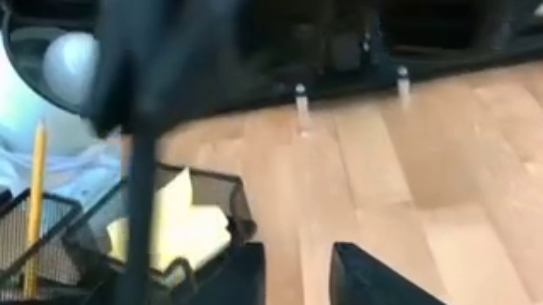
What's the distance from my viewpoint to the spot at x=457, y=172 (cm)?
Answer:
Approximately 46.2 cm.
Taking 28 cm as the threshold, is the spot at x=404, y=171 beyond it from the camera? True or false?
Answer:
true
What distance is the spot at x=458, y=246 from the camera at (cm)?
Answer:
The spot at x=458, y=246 sits about 39.2 cm away.
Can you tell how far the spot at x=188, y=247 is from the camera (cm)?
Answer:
Around 38.8 cm.
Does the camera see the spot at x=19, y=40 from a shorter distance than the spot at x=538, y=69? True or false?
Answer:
true
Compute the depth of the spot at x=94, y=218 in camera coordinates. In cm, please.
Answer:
39.3 cm or so.
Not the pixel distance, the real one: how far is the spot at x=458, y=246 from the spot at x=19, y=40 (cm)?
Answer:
I get 36.2 cm.
